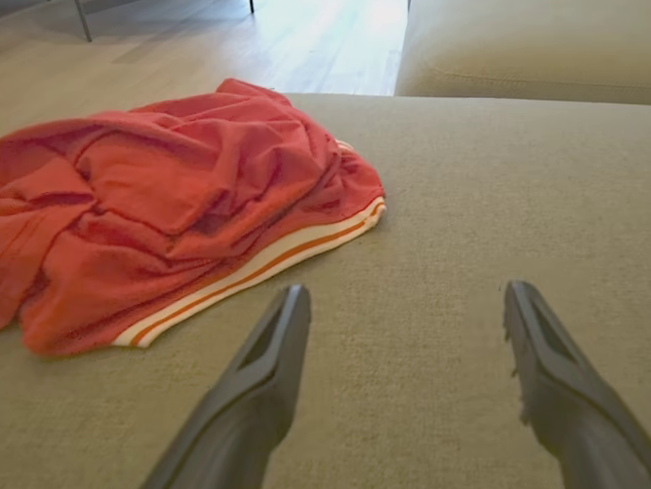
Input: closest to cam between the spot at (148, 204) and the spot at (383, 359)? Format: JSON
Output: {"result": "spot at (383, 359)"}
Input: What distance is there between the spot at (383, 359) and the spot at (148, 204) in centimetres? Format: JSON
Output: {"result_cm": 13.7}
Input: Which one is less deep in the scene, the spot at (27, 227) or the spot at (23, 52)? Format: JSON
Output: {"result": "spot at (27, 227)"}
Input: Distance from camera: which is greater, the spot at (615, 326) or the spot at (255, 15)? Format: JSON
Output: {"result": "spot at (255, 15)"}
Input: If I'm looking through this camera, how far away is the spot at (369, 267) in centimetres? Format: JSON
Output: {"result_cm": 25.3}
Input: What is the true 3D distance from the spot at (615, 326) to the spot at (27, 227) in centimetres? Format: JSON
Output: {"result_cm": 27.2}
